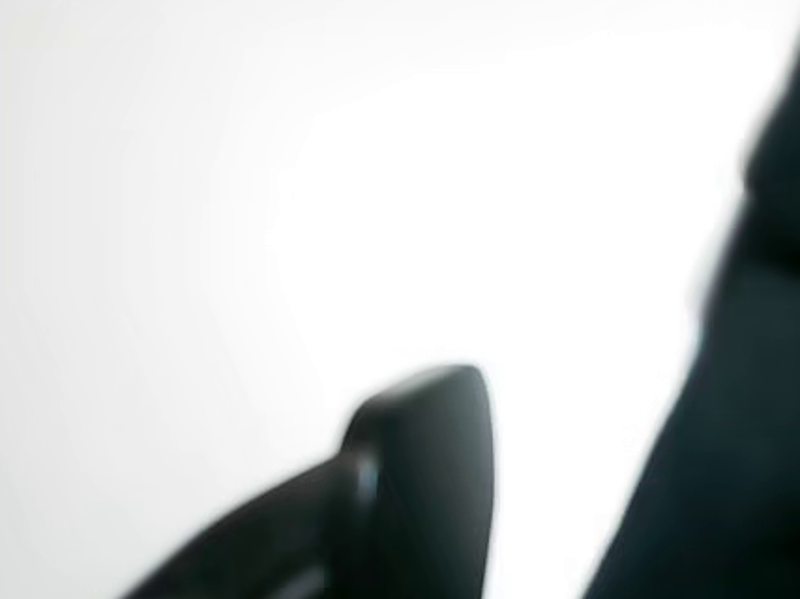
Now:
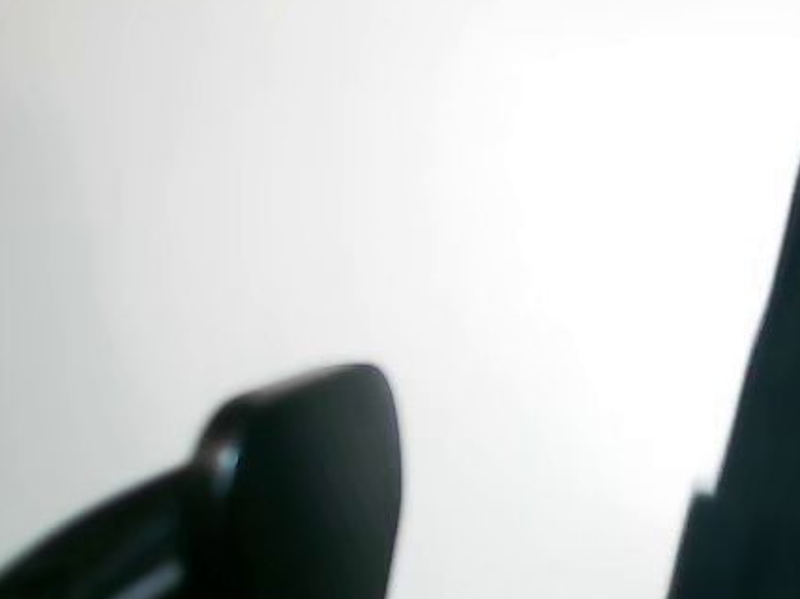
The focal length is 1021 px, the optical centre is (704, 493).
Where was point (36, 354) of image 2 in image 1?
out of view
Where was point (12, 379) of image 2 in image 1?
out of view
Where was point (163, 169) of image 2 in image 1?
out of view
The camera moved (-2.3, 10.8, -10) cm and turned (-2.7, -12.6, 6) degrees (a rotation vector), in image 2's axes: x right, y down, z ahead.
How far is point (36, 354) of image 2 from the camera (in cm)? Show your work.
In image 1: out of view, so can't triangulate
Depth by eye ≈ 25.7 cm
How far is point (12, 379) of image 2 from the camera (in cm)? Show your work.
In image 1: out of view, so can't triangulate
Depth by eye ≈ 25.5 cm
